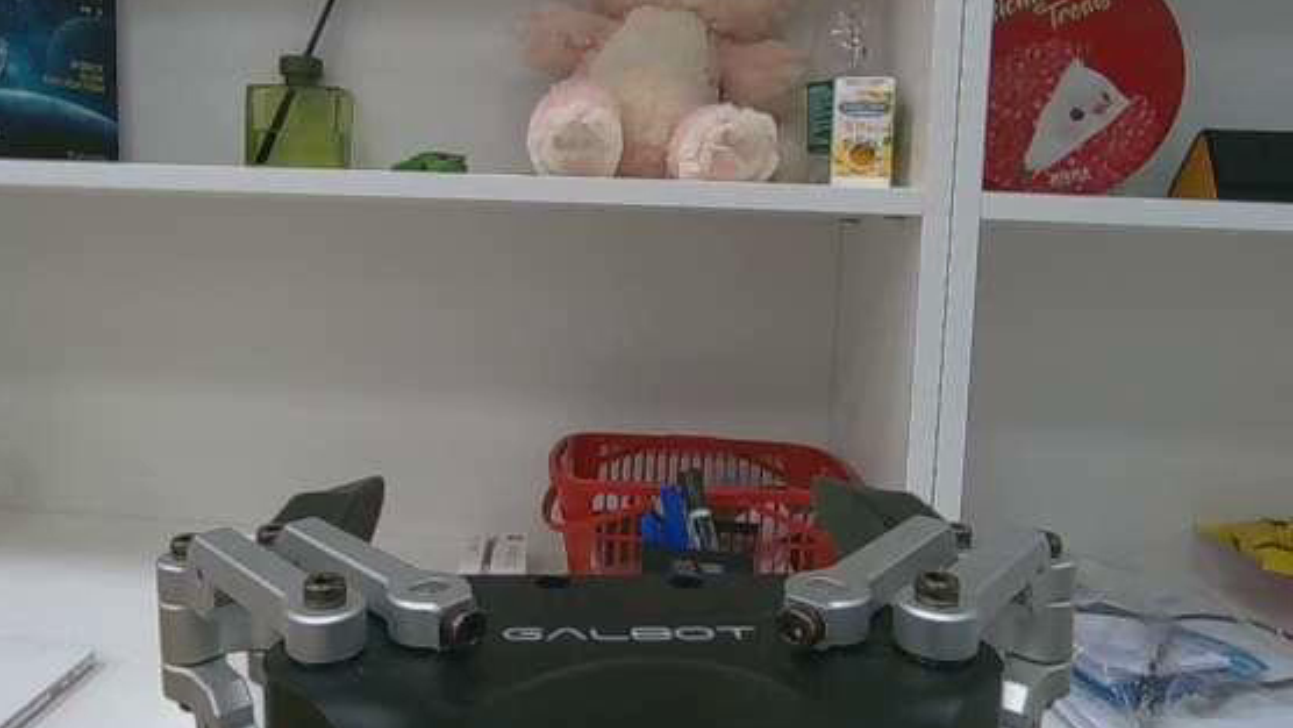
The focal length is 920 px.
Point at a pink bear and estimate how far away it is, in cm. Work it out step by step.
Pixel: (675, 61)
Edges: (529, 30), (775, 38)
Apparent size = sqrt((775 - 529)^2 + (38 - 30)^2) = 246 px
Physical size ≈ 21.9 cm
Depth = focal length * physical size / apparent size = 920 * 21.9 / 246 = 81.9 cm
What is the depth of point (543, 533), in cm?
88.1
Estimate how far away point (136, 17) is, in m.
0.897
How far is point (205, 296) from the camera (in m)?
0.911
